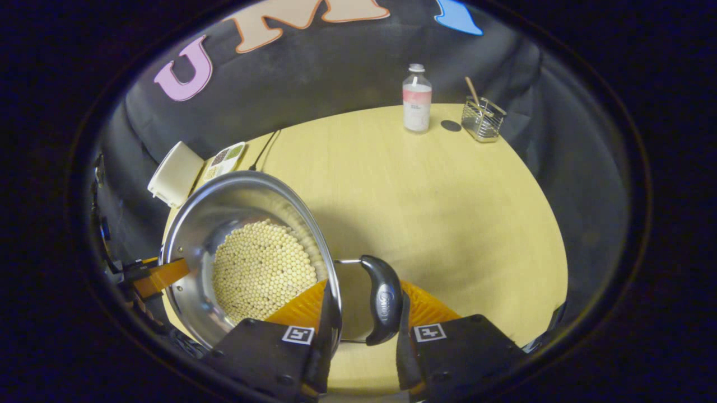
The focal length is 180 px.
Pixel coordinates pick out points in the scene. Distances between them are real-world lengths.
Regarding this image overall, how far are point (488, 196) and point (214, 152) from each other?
83.3 centimetres

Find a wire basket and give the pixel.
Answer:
[483, 119]

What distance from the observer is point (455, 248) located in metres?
0.24

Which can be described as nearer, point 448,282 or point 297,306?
point 297,306

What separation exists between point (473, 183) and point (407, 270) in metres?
0.22

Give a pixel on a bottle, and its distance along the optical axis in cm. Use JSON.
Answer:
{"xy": [417, 101], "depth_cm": 29.2}

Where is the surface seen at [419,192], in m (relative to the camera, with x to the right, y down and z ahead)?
(0.106, -0.027, 0.302)

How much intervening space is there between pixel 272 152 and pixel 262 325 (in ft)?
1.60

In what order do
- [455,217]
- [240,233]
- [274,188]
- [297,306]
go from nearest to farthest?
[297,306] → [274,188] → [240,233] → [455,217]

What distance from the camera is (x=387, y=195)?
310 millimetres

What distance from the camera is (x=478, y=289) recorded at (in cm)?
19.7

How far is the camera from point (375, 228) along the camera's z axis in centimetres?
28.1

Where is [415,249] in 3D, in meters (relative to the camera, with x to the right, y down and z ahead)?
(0.084, 0.073, 0.252)

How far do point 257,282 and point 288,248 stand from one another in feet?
0.23

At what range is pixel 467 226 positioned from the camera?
253mm

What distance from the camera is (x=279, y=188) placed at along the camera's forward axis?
15.1 centimetres

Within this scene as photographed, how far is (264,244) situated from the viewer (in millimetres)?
203

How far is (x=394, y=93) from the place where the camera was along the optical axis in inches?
16.66

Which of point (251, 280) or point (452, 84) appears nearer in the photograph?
point (251, 280)
